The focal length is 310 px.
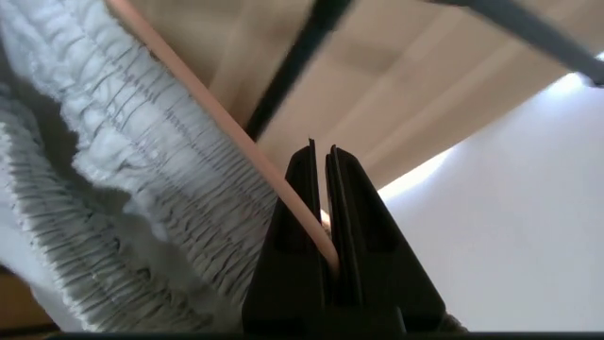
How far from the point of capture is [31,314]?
2.563 feet

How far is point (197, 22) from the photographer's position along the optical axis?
51.1 cm
